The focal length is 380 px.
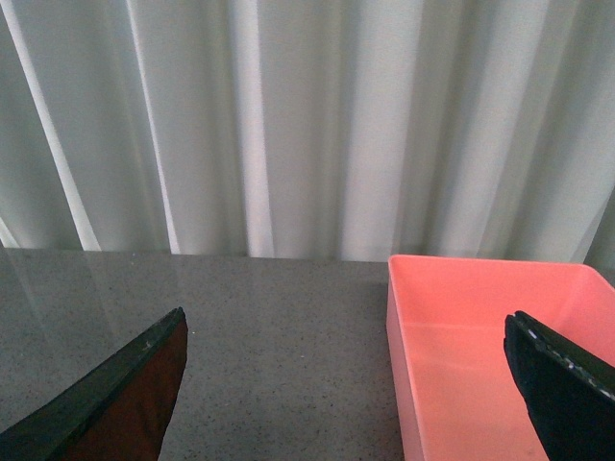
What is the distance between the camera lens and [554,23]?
478 mm

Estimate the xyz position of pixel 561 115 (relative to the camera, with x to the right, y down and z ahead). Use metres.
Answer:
(0.370, -0.174, 0.553)

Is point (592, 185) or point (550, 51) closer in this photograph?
point (550, 51)

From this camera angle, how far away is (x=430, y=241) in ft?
2.222

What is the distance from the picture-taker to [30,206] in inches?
26.29

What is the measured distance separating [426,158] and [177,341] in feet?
1.883

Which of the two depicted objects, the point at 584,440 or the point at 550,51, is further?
the point at 550,51

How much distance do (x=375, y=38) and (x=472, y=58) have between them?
0.136 metres

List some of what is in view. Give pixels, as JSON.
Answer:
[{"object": "pink bin", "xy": [480, 356]}]

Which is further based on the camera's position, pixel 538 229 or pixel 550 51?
pixel 538 229

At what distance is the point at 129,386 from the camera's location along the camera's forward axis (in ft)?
0.239

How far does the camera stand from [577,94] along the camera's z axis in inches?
20.85

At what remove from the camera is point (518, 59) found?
0.475 metres

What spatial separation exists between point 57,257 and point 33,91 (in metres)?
0.284

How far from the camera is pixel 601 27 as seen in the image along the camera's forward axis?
1.596ft

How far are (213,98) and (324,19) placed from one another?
7.69 inches

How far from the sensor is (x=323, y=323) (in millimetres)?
528

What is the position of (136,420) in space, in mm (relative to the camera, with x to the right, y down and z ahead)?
(-34, 37, 76)
